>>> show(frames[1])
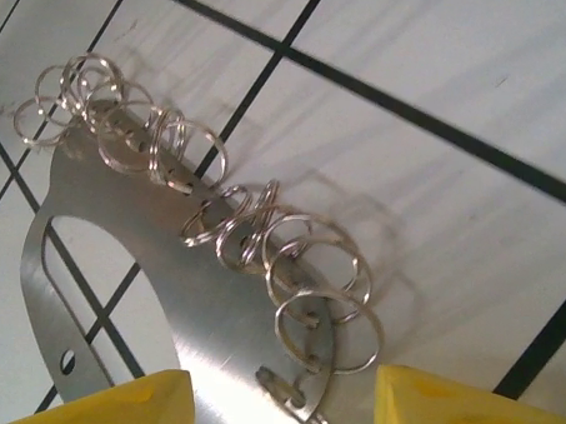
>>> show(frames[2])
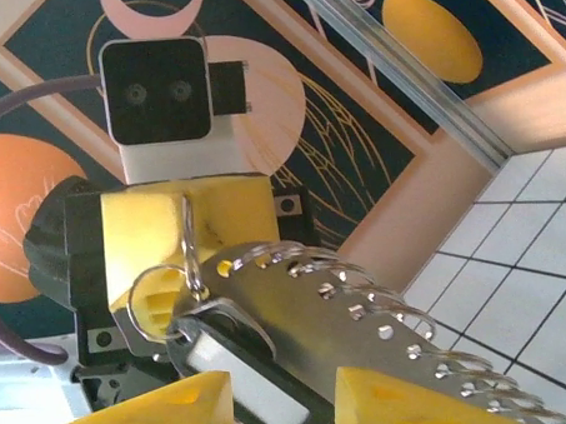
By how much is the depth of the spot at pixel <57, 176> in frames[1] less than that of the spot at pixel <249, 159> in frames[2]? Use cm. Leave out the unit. 61
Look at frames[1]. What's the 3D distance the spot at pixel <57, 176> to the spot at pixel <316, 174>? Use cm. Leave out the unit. 12
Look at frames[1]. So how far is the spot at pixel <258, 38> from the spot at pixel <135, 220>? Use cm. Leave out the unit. 7
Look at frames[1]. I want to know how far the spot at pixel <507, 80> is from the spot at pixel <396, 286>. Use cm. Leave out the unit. 5
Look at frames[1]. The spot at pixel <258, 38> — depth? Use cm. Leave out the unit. 15
